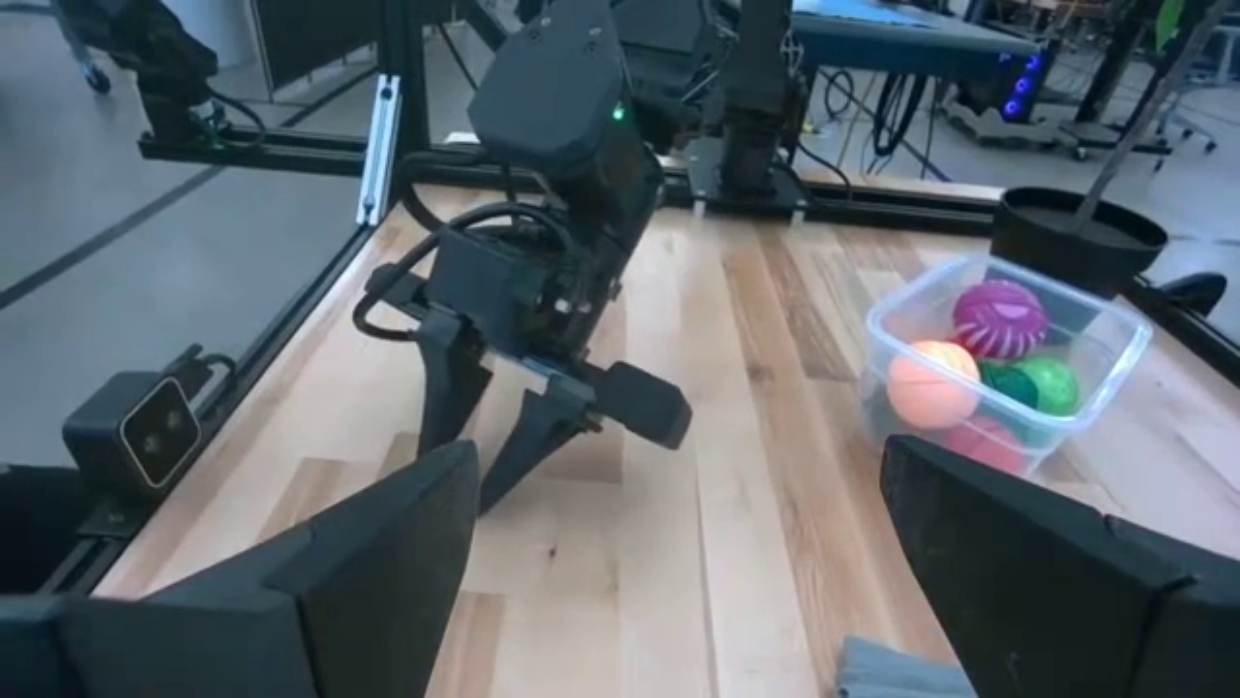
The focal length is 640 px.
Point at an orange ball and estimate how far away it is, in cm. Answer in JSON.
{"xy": [930, 380], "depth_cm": 33.5}
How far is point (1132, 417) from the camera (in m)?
0.452
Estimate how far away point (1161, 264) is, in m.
2.669
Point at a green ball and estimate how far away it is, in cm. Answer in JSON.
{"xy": [1045, 380], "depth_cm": 39.3}
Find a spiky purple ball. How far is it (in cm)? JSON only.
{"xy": [998, 315], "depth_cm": 40.9}
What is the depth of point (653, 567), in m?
0.311
